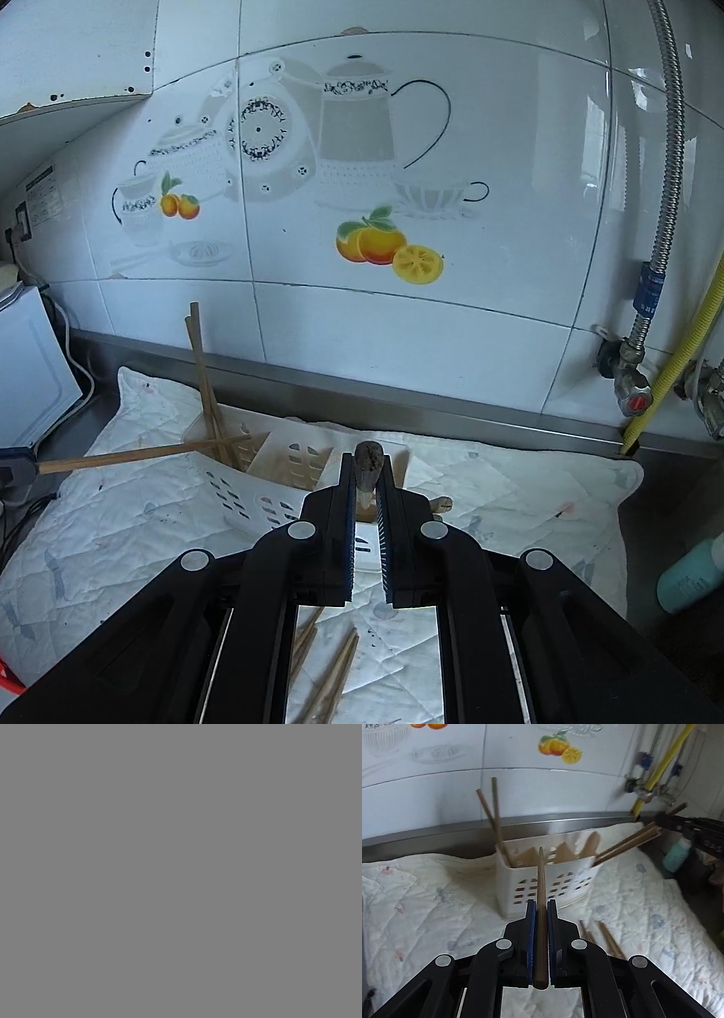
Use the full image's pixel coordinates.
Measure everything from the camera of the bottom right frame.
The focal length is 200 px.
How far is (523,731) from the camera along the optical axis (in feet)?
0.891

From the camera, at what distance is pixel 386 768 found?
0.690 feet

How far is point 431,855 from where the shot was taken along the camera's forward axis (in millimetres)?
338

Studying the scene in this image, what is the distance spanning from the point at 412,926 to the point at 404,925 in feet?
0.059

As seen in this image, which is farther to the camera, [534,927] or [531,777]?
[531,777]

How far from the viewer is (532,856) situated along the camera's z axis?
12.97 inches

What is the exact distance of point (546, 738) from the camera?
0.972 feet

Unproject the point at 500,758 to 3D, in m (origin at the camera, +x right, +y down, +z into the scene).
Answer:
(-0.074, -0.194, 0.294)

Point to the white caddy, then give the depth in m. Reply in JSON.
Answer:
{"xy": [515, 880], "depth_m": 0.282}

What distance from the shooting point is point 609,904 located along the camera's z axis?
427 millimetres

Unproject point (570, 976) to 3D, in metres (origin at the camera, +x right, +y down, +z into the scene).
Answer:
(0.011, 0.041, 0.068)

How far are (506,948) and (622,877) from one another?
0.480 meters

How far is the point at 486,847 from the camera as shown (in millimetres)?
397

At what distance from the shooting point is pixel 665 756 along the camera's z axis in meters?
0.384

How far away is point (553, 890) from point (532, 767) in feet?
0.759

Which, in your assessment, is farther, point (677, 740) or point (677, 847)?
point (677, 847)

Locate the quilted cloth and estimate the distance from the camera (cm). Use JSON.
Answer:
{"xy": [413, 898], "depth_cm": 33.6}

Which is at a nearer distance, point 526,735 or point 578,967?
point 578,967

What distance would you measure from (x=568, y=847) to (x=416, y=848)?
291 mm
